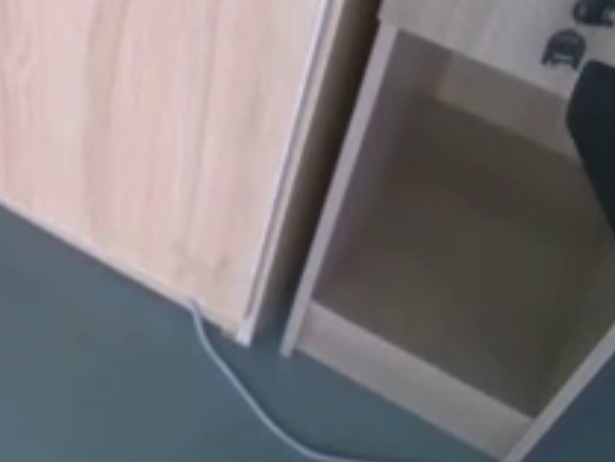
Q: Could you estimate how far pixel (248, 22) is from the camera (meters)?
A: 0.773 m
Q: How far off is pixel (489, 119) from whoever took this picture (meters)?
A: 1.233 m
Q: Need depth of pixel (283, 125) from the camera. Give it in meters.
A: 0.841 m
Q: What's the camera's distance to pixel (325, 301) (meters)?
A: 1.078 m
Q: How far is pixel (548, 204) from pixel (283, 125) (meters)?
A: 0.456 m
